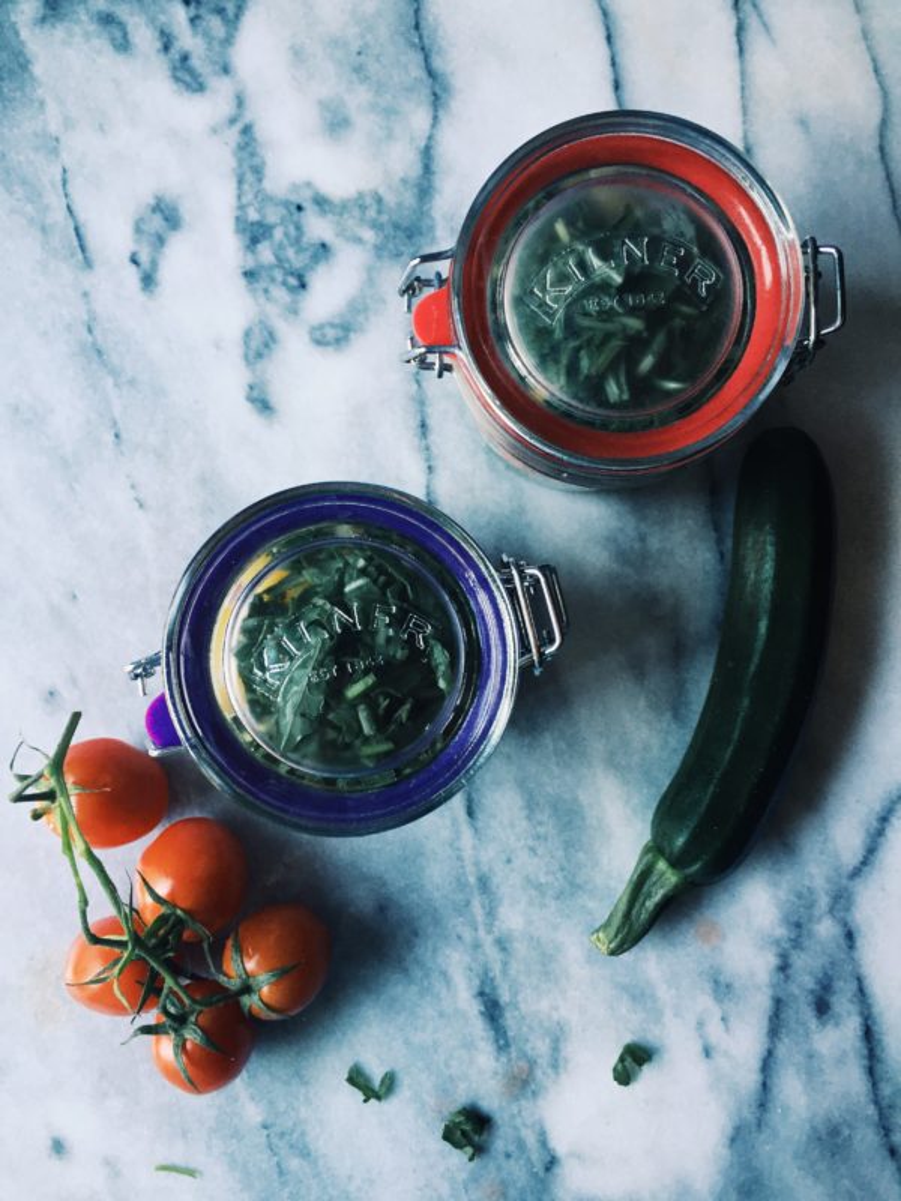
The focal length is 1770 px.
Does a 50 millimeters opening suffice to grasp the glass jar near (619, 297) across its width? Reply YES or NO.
NO
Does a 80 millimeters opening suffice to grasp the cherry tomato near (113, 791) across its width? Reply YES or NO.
YES
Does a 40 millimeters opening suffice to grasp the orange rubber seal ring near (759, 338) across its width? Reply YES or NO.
NO
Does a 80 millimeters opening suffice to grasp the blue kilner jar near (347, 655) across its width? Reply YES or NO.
NO
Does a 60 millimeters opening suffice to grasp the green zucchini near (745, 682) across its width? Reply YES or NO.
YES
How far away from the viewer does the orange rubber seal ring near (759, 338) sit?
51.2 centimeters
